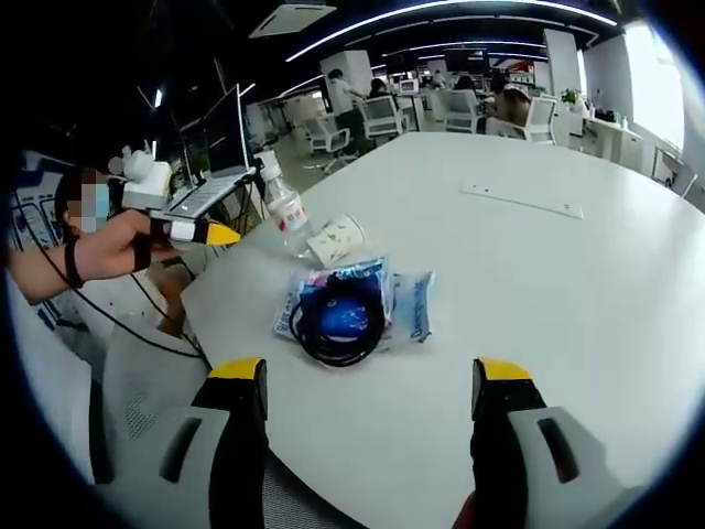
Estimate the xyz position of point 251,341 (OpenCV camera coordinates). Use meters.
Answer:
(-0.161, 0.120, 0.297)

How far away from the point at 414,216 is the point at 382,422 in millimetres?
357

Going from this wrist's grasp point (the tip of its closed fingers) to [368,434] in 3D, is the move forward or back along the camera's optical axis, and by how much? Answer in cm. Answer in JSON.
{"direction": "forward", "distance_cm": 4.8}

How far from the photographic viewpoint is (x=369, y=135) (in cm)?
267.5

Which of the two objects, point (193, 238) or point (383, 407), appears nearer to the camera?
point (383, 407)

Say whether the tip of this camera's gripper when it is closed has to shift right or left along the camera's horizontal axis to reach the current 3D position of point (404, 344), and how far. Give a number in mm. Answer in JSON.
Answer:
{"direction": "right", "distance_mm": 36}

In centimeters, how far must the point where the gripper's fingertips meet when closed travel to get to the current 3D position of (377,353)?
12.9

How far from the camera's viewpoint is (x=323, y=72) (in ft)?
13.687

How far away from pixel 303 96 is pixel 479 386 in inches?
240.07

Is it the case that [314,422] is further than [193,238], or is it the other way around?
[193,238]

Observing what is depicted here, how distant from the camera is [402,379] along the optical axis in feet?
0.705

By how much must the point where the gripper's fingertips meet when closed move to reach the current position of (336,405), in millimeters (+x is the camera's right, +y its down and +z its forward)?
(-38, 98, 80)

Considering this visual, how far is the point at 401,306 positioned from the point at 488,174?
0.456 meters

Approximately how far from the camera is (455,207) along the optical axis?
1.406ft

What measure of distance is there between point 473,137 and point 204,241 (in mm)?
990

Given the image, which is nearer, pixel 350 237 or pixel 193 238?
pixel 193 238

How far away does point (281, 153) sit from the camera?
4770 mm

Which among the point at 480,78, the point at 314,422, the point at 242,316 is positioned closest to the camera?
the point at 314,422

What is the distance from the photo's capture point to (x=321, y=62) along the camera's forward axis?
4011 mm

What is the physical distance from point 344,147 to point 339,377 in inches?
121.67

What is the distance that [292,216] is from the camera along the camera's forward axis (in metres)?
0.366

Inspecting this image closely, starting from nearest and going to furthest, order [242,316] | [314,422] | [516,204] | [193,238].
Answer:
[314,422], [193,238], [242,316], [516,204]

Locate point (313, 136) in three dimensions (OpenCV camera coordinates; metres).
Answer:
(-0.686, -1.717, 2.904)

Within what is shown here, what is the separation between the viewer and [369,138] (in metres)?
2.695

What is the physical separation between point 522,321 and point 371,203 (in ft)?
1.300

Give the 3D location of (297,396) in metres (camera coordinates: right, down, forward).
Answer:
(-0.072, 0.155, 0.222)

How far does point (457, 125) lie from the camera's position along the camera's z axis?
223.7cm
